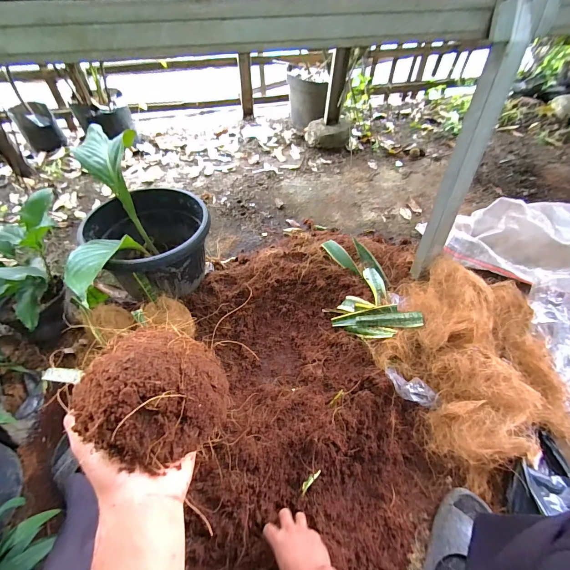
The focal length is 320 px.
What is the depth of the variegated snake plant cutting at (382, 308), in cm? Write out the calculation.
Endpoints: (330, 320), (423, 320)
True size ≈ 28.5 cm
Size in the image = 423 - 330 = 93 px
Distance from the camera = focal length * true size / size in the image = 320 * 28.5 / 93 = 98.1 cm
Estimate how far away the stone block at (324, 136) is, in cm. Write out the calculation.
Endpoints: (304, 134), (350, 134)
True size ≈ 23.9 cm
Size in the image = 350 - 304 = 46 px
Distance from the camera = focal length * true size / size in the image = 320 * 23.9 / 46 = 166.3 cm
